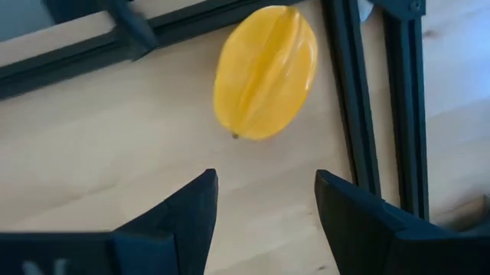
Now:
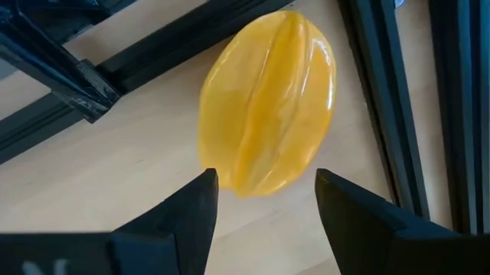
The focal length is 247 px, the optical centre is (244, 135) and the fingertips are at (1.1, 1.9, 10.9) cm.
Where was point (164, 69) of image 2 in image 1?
[193, 35]
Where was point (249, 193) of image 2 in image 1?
[244, 133]
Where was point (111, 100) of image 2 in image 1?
[151, 46]
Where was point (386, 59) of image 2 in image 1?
[353, 61]
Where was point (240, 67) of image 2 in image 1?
[247, 41]
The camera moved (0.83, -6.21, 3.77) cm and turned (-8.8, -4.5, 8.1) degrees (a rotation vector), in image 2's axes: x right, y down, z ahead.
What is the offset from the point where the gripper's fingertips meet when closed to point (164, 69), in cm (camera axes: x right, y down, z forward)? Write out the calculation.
In image 1: (193, 35)
Lens distortion: small
With the camera's turn undone = (193, 35) rotated by (8.8, 4.5, -8.1) degrees = (193, -3)
Disparity in y = -3 - 69 = -72 px
Pixels from centre = -3 - 135 = -138 px
Depth = (focal length × move down - pixels from centre × move ahead) / disparity = (247 × (-6.21) - (-138) × 3.77) / (-72) = (-1533.87 - (-520.26)) / (-72) = -1013.61 / (-72) = 14.1 cm
Right of the camera = (x - centre x) × depth / focal length = (164 - 244) × 14.1 / 247 = -4.6 cm
Down from the camera = (y - centre y) × depth / focal length = (69 - 135) × 14.1 / 247 = -3.8 cm
From the fingertips = (right, down, depth) - fingertips = (-4.6, -3.8, 14.1) - (1.1, 1.9, 10.9) = (-5.7, -5.7, 3.2) cm
Between the fingers? no
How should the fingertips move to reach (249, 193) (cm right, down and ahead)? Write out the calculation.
In image 1: (244, 133)
Lens distortion: small
With the camera's turn undone = (244, 133) rotated by (8.8, 4.5, -8.1) degrees = (261, 93)
Disparity in y = 93 - 193 = -100 px
Pixels from centre = 93 - 135 = -42 px
Depth = (focal length × move down - pixels from centre × move ahead) / disparity = (247 × (-6.21) - (-42) × 3.77) / (-100) = (-1533.87 - (-158.34)) / (-100) = -1375.53 / (-100) = 13.8 cm
Right of the camera = (x - centre x) × depth / focal length = (249 - 244) × 13.8 / 247 = 0.3 cm
Down from the camera = (y - centre y) × depth / focal length = (193 - 135) × 13.8 / 247 = 3.2 cm
From the fingertips = (right, down, depth) - fingertips = (0.3, 3.2, 13.8) - (1.1, 1.9, 10.9) = (-0.8, 1.3, 2.9) cm
Between the fingers? no
